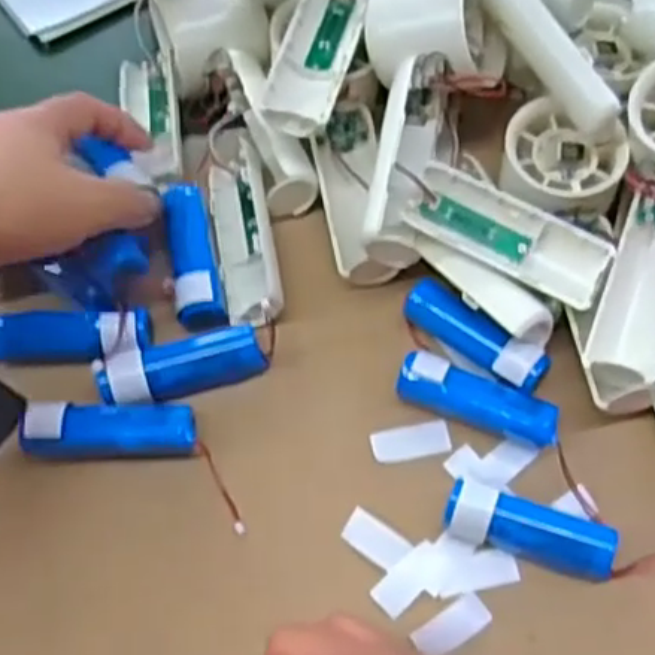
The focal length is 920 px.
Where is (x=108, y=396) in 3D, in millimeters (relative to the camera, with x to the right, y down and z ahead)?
(-96, 31, 418)

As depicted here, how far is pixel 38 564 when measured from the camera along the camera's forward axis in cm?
39.5

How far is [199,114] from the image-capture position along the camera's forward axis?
0.510m

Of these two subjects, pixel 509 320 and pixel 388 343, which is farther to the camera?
pixel 388 343

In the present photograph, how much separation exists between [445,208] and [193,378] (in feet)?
0.458

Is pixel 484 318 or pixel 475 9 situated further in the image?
pixel 475 9

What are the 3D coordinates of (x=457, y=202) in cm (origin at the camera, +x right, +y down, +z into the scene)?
(6.0, -5.8, 42.8)

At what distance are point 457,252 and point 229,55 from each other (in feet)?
0.577

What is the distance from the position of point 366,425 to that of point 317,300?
0.072m

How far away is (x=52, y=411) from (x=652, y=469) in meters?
0.267

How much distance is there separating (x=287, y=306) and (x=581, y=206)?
149 millimetres

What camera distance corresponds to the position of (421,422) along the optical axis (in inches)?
16.48

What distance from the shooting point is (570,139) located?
435mm

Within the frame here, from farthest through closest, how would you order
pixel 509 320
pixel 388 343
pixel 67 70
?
pixel 67 70 → pixel 388 343 → pixel 509 320

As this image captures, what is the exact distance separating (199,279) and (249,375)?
50mm

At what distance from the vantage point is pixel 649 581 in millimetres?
390

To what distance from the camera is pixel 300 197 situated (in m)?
0.473

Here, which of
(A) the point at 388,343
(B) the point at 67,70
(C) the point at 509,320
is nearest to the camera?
(C) the point at 509,320

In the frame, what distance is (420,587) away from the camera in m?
0.381

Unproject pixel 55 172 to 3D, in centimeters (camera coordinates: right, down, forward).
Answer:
(-10.7, -6.1, 38.5)

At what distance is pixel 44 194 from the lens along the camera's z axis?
37.5cm

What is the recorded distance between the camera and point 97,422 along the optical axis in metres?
0.408

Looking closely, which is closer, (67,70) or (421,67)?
(421,67)
